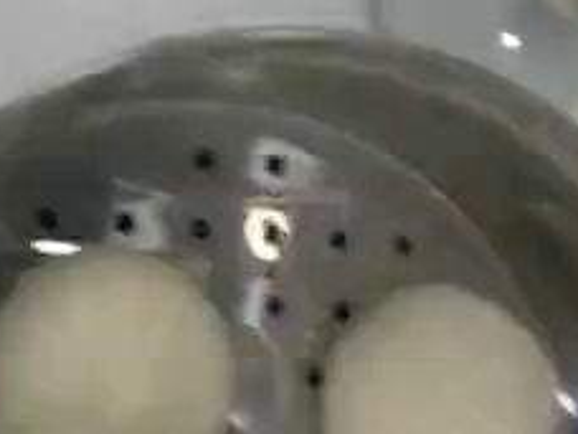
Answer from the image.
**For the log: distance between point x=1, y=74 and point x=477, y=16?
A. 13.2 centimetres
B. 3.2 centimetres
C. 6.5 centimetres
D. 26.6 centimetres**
D.

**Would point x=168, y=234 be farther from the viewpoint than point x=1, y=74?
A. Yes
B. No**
B.

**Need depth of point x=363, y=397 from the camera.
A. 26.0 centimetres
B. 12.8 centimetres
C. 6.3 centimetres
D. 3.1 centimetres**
A.

